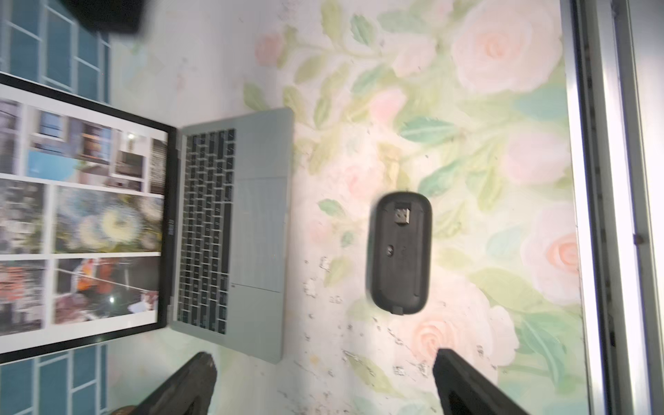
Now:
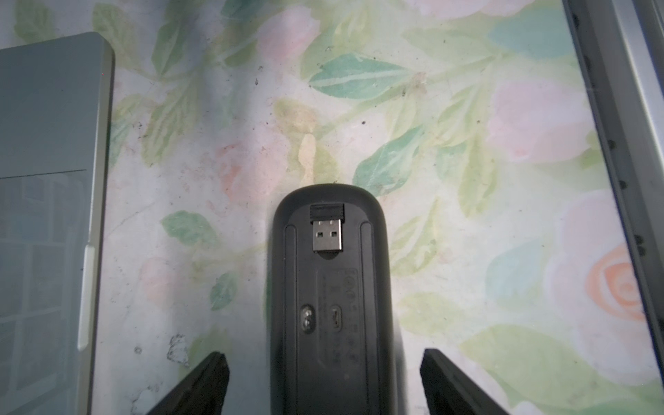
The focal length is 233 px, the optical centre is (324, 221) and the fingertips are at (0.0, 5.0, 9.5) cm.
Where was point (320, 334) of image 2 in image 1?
[395, 258]
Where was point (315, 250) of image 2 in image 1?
[395, 222]
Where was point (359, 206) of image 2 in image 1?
[419, 204]
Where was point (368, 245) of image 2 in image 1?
[421, 222]
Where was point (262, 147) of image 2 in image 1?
[370, 168]
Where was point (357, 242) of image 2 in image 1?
[416, 220]
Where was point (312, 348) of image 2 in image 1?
[391, 263]
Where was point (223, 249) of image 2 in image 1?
[347, 219]
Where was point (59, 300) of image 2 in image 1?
[273, 236]
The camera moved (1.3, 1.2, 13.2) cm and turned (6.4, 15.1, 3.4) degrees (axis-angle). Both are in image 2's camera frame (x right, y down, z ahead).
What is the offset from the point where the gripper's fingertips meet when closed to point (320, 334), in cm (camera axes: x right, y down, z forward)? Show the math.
In image 1: (395, 258)
Lens distortion: small
Without the rotation = (395, 258) rotated by (-6.4, -15.1, -3.4) degrees = (335, 281)
Parallax in y = 281 − 334 = -53 px
Pixels from centre = 281 − 221 = 60 px
Depth = (focal length × move down − pixels from centre × move ahead) / parallax = (233 × 1.2 − 60 × 13.2) / (-53) = (279.6 − 792) / (-53) = -512.4 / (-53) = 9.7 cm
Right of the camera ≈ -0.2 cm
Down from the camera ≈ 4.4 cm
Offset = (right, down, depth) − fingertips = (-0.2, 4.4, 9.7) − (0.0, 5.0, 9.5) = (-0.2, -0.6, 0.2) cm
Is that point where the fingertips would close? yes
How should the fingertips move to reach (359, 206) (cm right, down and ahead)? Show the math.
In image 1: (419, 204)
Lens distortion: small
Without the rotation = (419, 204) rotated by (-6.4, -15.1, -3.4) degrees = (352, 227)
Parallax in y = 227 − 206 = 21 px
Pixels from centre = 227 − 221 = 6 px
Depth = (focal length × move down − pixels from centre × move ahead) / parallax = (233 × 1.2 − 6 × 13.2) / 21 = (279.6 − 79.2) / 21 = 200.4 / 21 = 9.5 cm
Right of the camera = (x − centre x) × depth / focal length = (359 − 324) × 9.5 / 233 = 1.4 cm
Down from the camera = (y − centre y) × depth / focal length = (206 − 221) × 9.5 / 233 = -0.6 cm
Offset = (right, down, depth) − fingertips = (1.4, -0.6, 9.5) − (0.0, 5.0, 9.5) = (1.4, -5.6, 0.0) cm
Is that point where the fingertips would close? no
